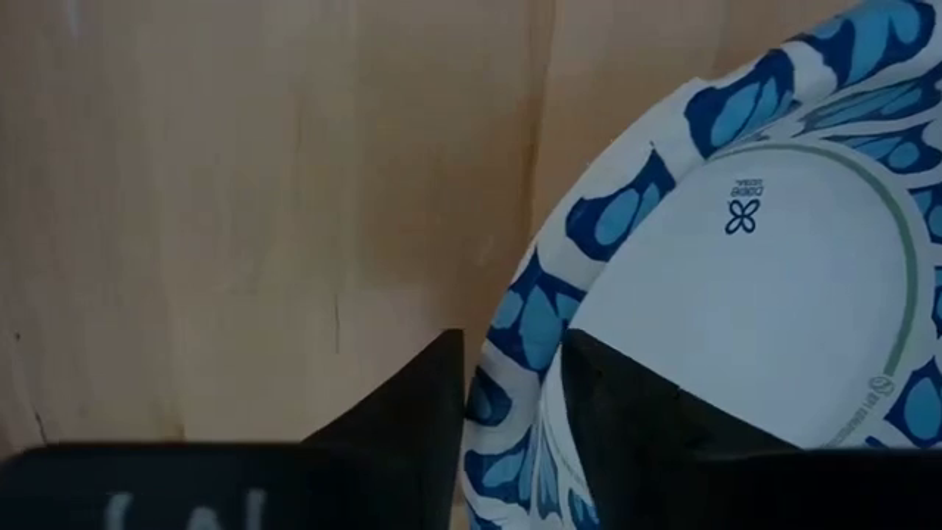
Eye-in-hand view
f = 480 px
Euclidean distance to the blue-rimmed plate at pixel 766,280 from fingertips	0.10 meters
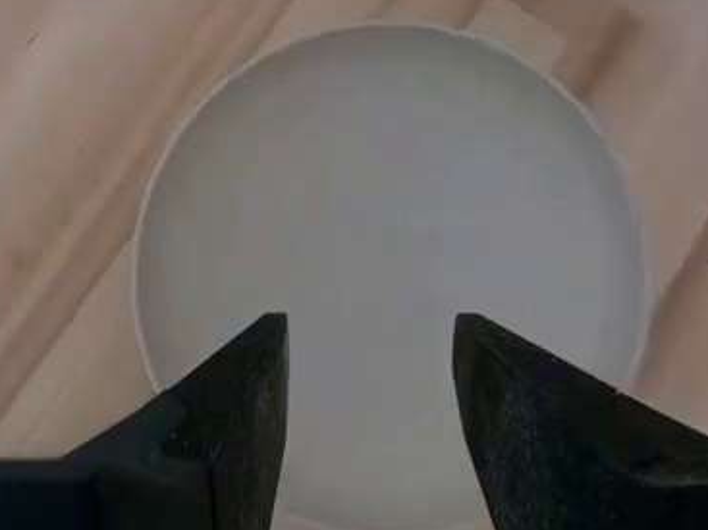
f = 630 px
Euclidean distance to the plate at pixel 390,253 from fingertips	0.16 meters
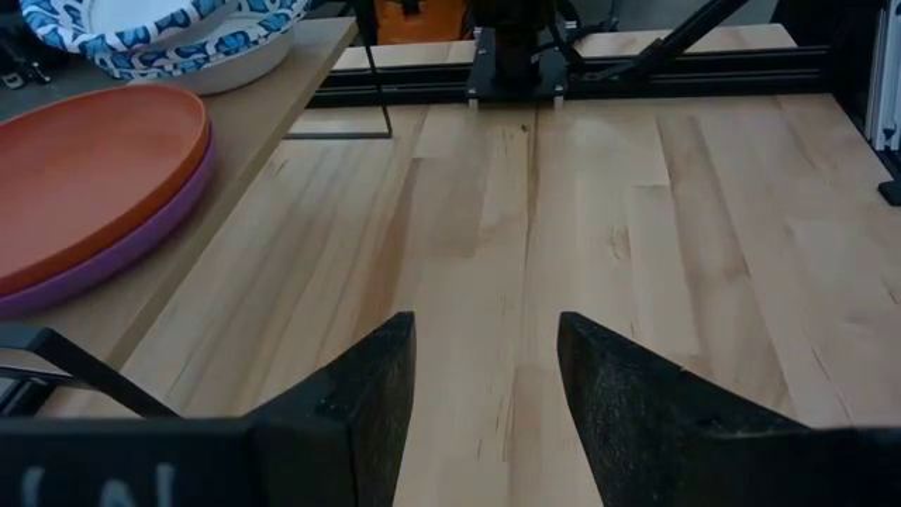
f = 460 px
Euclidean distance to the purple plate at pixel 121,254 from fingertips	0.23 meters
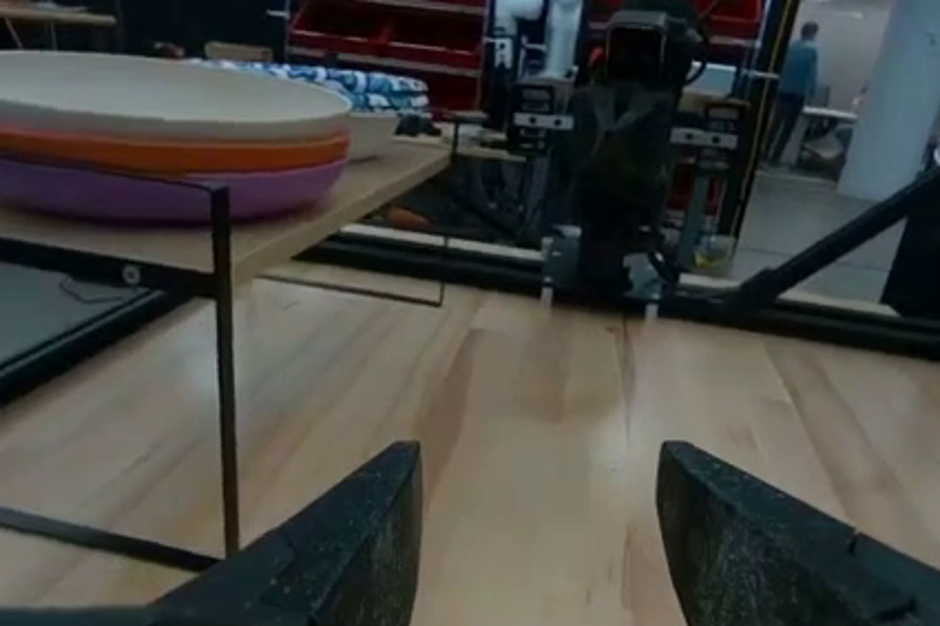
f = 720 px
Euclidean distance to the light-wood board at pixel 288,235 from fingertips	0.26 meters
